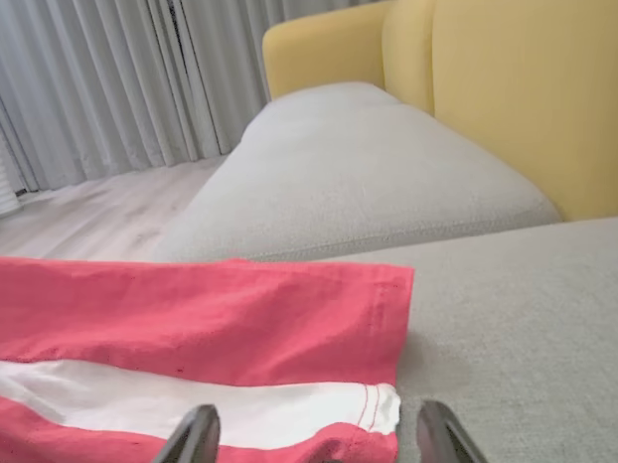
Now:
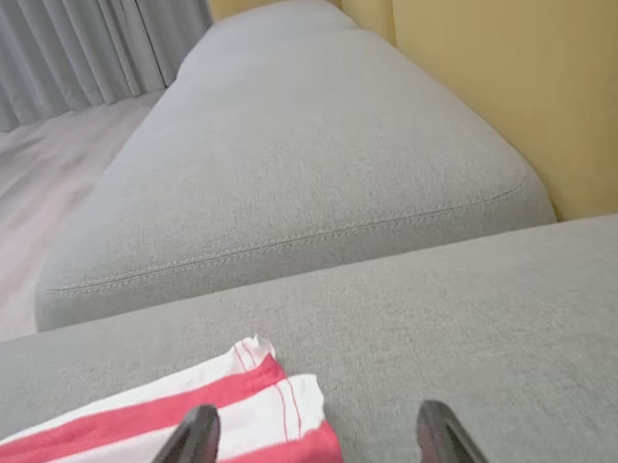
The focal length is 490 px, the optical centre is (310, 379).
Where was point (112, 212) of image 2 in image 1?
[209, 219]
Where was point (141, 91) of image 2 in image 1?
[199, 157]
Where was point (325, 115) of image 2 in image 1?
[380, 159]
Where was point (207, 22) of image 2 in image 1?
[263, 101]
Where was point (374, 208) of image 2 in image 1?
[421, 218]
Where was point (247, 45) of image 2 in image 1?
[307, 114]
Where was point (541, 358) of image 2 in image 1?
[545, 274]
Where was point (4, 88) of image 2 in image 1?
[77, 148]
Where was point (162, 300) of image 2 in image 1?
hidden
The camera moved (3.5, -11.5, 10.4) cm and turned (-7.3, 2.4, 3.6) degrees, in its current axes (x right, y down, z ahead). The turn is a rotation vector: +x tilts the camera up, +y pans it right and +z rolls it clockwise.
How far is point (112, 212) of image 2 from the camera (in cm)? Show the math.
In image 1: (209, 219)
Lens distortion: small
With the camera's turn undone = (209, 219) rotated by (7.3, -2.4, -3.6) degrees = (169, 152)
Disparity in y = 152 − 212 = -60 px
Pixels from centre = 152 − 379 = -227 px
Depth = (focal length × move down − pixels from centre × move ahead) / disparity = (490 × (-11.5) − (-227) × 10.4) / (-60) = (-5635 − (-2360.8)) / (-60) = -3274.2 / (-60) = 54.6 cm
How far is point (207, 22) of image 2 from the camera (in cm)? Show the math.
In image 1: (263, 101)
Lens distortion: too large to triangulate
Depth by eye ≈ 295.3 cm
